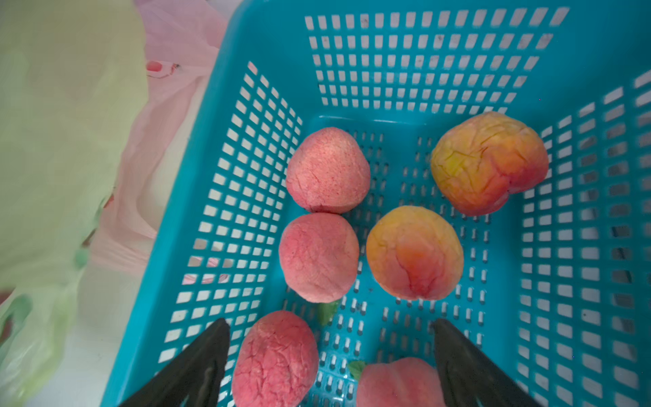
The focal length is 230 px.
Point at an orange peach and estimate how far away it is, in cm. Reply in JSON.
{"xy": [414, 252], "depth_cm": 14.1}
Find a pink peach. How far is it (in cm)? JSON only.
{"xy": [275, 360], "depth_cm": 15.4}
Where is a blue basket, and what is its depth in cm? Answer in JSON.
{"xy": [422, 53], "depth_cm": 17.6}
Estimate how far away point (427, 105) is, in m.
0.211
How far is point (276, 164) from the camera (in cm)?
21.1
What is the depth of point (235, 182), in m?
0.173
